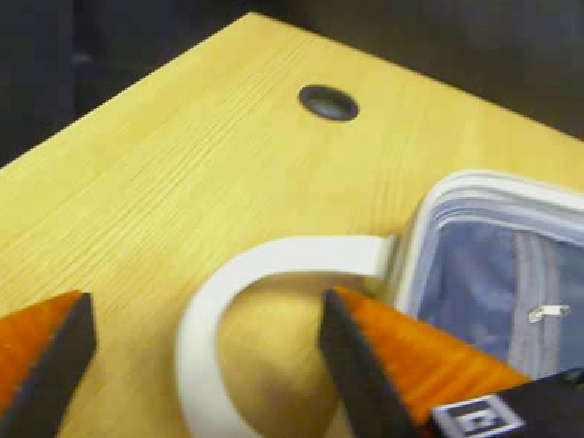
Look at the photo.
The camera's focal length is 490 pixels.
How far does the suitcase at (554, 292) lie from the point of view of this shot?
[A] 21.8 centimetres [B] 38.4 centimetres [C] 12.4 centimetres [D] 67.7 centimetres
[A] 21.8 centimetres
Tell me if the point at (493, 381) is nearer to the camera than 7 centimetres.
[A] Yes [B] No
[B] No
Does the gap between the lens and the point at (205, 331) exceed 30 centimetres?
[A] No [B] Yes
[A] No
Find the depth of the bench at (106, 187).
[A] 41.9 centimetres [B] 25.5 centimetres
[B] 25.5 centimetres
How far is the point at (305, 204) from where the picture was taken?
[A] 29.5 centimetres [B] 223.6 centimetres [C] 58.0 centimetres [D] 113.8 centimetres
[A] 29.5 centimetres
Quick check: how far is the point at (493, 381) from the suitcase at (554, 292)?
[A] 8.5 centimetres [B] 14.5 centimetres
[B] 14.5 centimetres
